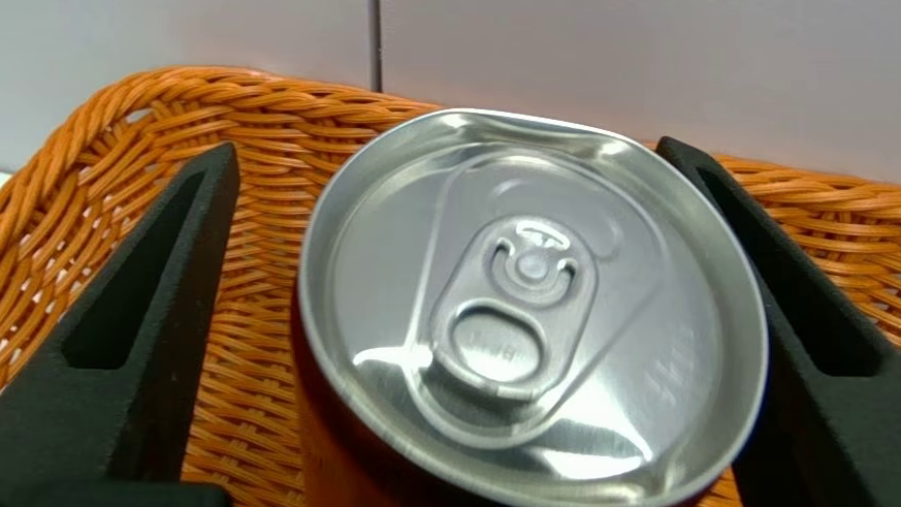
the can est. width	5.4 cm
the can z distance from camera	7.9 cm
